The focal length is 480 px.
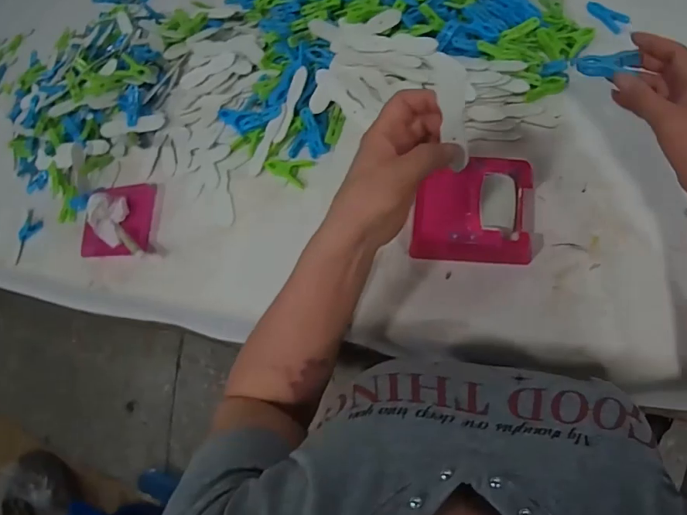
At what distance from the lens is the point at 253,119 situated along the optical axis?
529 millimetres

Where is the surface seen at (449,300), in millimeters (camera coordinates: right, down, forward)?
(98, 40, 436)

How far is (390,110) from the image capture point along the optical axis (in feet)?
1.14

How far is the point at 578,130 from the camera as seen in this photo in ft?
1.47

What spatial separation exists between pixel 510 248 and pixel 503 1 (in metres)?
0.30

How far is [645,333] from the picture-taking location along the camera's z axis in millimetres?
385

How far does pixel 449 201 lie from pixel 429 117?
96mm

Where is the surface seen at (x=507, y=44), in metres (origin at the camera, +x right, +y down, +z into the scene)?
(0.168, -0.239, 0.465)

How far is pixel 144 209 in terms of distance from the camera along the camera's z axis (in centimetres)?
57.4

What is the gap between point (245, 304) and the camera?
54.1cm

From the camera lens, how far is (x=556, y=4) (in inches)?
18.38

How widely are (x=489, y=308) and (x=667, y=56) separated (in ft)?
0.91

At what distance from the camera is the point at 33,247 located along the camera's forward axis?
0.64 m

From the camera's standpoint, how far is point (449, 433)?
262mm

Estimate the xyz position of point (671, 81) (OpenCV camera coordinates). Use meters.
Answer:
(0.242, -0.146, 0.285)

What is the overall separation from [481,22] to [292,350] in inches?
15.49

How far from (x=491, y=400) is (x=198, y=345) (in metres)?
1.20
